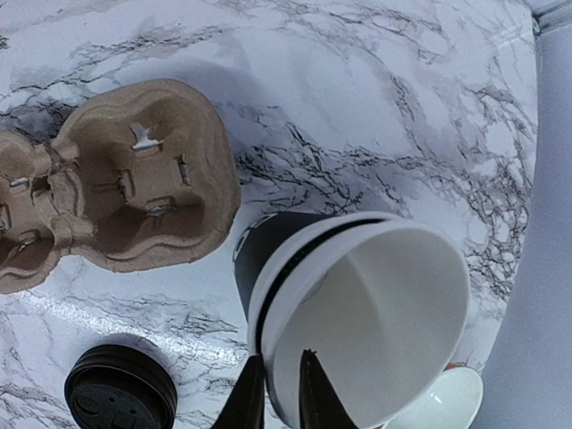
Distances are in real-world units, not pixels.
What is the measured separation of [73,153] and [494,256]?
378 mm

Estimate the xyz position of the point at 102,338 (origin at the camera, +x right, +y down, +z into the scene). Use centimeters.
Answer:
(-13.4, 9.6, 19.5)

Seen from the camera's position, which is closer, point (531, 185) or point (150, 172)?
point (150, 172)

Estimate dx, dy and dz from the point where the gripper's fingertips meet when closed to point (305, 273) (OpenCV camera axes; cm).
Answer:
(0.7, -3.2, 0.2)

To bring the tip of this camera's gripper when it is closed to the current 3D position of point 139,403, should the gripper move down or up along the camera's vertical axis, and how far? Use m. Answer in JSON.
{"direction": "down", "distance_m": 0.077}

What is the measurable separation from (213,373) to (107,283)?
0.105m

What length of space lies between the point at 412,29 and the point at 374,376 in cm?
28.3

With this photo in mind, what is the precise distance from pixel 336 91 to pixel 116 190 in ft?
0.576

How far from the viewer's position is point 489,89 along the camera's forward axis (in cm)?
25.9

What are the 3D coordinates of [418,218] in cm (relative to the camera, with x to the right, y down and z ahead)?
(11.9, 0.5, 24.3)

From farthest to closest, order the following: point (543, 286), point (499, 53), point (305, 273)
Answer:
1. point (543, 286)
2. point (499, 53)
3. point (305, 273)

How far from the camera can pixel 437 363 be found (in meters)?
0.112

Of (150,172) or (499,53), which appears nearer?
(150,172)

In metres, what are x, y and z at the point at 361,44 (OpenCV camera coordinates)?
(0.069, -0.140, 0.226)

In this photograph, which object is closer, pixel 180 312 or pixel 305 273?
pixel 305 273

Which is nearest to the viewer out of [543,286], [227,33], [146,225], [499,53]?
[146,225]

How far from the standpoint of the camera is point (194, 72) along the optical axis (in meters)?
0.201

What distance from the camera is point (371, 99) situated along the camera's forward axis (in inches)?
9.03

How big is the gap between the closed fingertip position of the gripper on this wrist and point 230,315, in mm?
129

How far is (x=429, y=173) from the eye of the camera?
0.244 metres

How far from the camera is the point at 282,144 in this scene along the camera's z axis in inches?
8.54

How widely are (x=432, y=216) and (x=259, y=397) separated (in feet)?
0.749

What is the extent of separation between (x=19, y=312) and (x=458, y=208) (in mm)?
393

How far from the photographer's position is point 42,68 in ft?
0.573

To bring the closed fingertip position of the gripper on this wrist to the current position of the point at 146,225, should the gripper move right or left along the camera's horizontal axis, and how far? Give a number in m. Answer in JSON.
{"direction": "left", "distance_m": 0.084}

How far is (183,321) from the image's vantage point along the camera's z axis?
0.683ft

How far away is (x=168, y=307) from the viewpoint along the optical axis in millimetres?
206
